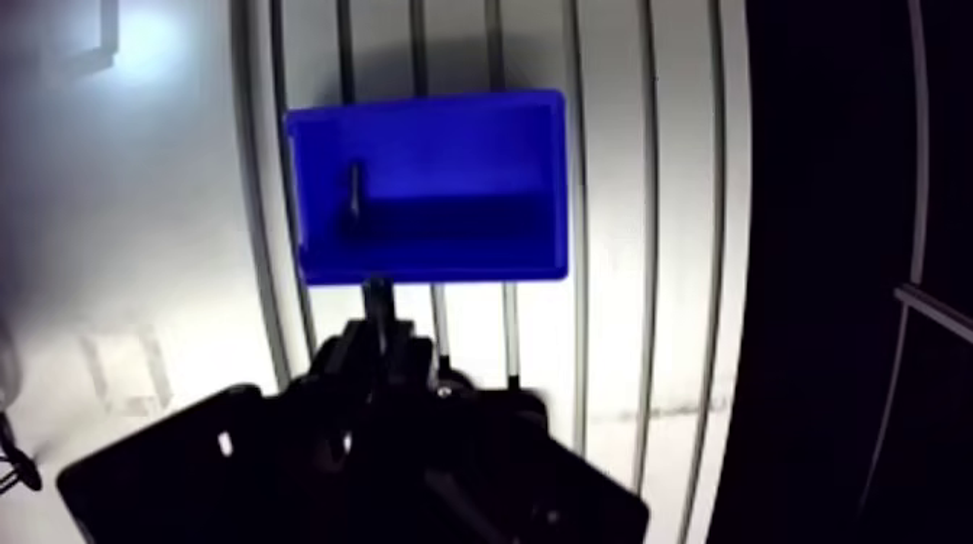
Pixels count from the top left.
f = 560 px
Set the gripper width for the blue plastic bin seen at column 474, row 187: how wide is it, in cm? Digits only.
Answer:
10.1
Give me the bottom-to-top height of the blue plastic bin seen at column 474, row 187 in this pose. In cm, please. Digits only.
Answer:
7.0
